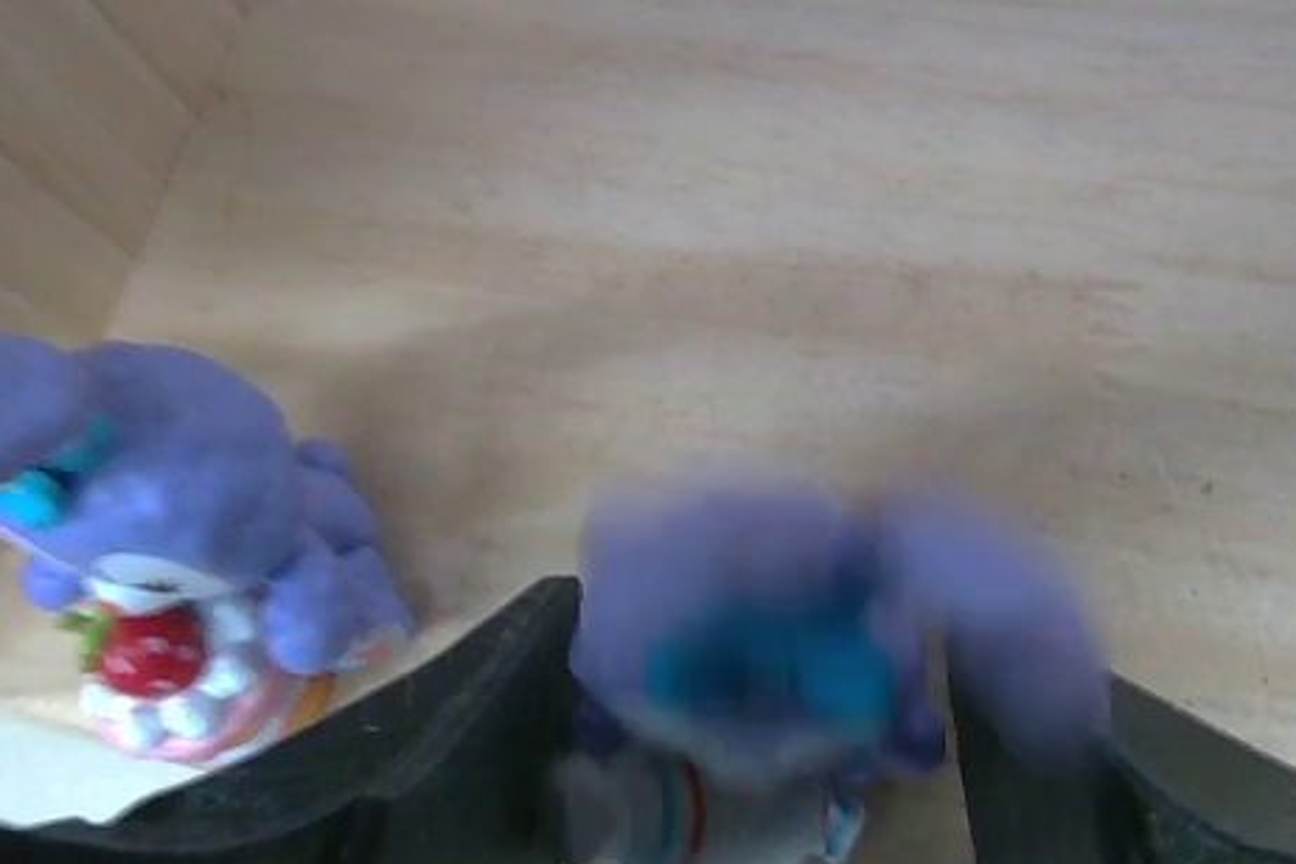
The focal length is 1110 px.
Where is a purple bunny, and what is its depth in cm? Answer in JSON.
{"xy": [150, 483], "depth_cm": 11.6}
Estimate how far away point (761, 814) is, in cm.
12.4
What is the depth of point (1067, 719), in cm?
9.4
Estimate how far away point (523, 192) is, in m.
0.183
